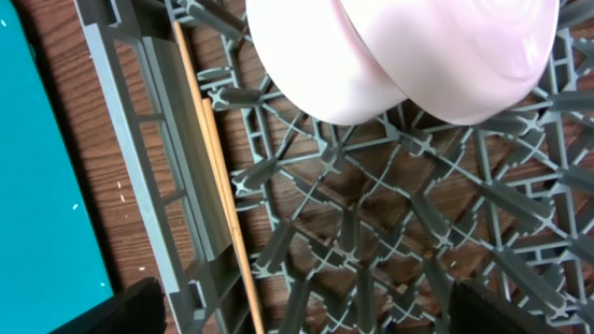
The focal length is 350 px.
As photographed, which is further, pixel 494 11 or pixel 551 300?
pixel 551 300

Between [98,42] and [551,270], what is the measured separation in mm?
337

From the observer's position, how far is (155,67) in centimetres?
23.4

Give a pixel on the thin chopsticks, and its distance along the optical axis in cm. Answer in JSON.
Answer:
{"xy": [225, 195], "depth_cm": 27.4}

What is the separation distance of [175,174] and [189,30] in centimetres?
12.3

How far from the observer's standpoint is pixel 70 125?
0.32m

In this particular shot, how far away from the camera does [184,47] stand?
266mm

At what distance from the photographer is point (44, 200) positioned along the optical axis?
33.2 cm

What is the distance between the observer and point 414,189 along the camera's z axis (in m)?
0.27

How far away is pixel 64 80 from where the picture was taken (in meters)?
0.31

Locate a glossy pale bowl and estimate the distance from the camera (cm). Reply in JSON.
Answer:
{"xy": [396, 43], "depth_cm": 12.2}

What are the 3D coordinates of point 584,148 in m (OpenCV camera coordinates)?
(0.202, -0.013, 0.237)

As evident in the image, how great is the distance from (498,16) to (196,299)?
231 mm

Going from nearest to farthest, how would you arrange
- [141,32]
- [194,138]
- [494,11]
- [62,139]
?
[494,11]
[141,32]
[194,138]
[62,139]

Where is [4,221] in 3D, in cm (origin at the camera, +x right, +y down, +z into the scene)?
(-28.4, 5.3, 34.4)

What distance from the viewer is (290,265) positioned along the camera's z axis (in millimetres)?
296

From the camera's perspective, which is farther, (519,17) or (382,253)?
(382,253)

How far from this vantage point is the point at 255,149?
0.913 feet

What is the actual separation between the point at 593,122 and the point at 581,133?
1.6 centimetres
